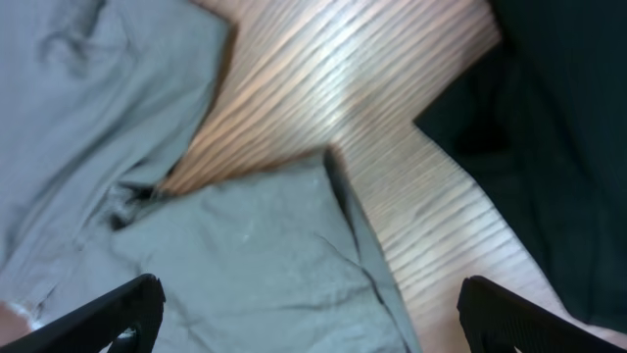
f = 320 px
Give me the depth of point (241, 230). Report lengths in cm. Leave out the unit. 30.3
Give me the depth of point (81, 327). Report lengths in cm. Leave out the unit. 6.3
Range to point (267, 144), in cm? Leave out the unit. 26.3
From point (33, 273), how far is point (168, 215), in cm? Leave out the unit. 25.9
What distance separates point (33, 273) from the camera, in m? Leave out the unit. 0.417
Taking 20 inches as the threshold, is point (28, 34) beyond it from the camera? No.
